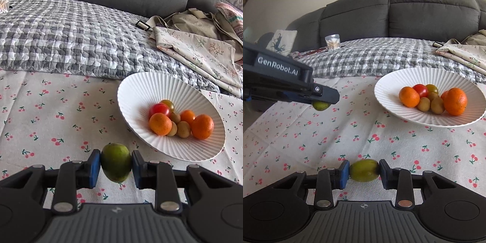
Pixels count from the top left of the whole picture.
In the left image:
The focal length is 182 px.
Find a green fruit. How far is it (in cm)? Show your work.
Position in the image: (116, 162)
Opposite edges: (116, 143), (116, 182)
Size in pixels = 182 - 143 = 39 px
Real size ≈ 3.1 cm
Distance from the camera = focal length · real size / size in pixels = 182 · 3.1 / 39 = 14.5 cm
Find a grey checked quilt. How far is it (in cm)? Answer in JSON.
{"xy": [46, 35], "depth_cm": 35.1}
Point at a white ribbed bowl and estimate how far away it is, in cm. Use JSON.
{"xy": [143, 91], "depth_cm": 34.7}
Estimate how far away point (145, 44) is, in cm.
44.3
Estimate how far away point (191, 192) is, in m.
0.08
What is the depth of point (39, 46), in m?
0.34
